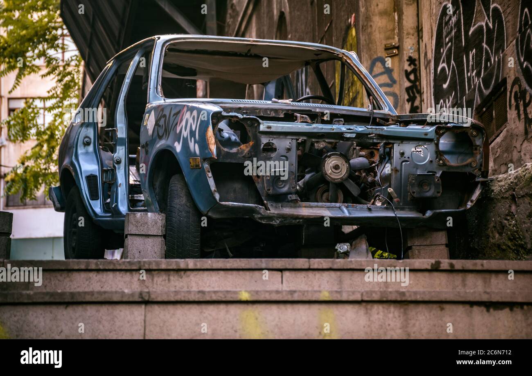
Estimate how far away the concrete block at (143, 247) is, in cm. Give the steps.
Edge pixels: (124, 247), (165, 249)
True span ≈ 29.5 cm
Apparent span = √((165 − 124)² + (249 − 247)²) = 41 px
Focal length ≈ 820 px
Distance from the camera = focal length × true span ÷ apparent span = 820 × 29.5 ÷ 41 = 590.0 cm
